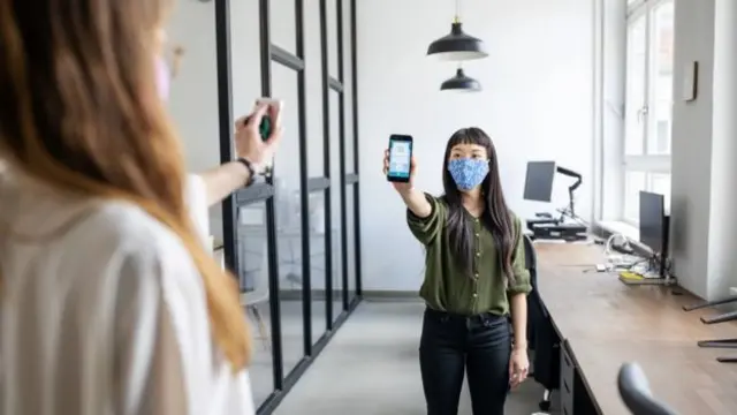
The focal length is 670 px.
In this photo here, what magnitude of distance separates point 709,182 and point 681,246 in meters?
0.51

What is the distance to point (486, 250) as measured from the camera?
7.65ft

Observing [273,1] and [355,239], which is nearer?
[273,1]

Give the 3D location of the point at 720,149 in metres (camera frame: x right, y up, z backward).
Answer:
(1.48, 0.25, -2.82)

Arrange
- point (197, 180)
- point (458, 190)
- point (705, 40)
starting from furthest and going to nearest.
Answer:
point (705, 40)
point (458, 190)
point (197, 180)

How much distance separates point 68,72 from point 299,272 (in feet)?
13.1

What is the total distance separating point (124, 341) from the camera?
0.60 m

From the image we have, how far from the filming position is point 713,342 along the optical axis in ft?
7.63

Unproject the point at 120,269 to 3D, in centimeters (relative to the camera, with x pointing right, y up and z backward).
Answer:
(-22, -6, -61)

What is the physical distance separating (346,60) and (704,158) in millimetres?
3676

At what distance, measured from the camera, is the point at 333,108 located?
561 centimetres

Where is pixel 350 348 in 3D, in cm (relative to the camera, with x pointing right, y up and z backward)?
(-13, -103, -490)

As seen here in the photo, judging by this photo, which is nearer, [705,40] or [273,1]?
[705,40]

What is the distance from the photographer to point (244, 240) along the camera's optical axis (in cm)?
346

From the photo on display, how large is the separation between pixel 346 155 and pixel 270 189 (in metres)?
2.40

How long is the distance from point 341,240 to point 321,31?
5.89ft

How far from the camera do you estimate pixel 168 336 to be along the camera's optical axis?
0.61m

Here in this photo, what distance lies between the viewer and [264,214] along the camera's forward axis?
3.67 meters

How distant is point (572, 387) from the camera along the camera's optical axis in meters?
2.37

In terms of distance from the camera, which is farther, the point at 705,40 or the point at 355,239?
the point at 355,239

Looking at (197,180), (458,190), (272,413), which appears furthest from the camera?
(272,413)

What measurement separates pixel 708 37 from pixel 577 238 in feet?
8.81

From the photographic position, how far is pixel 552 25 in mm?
6102
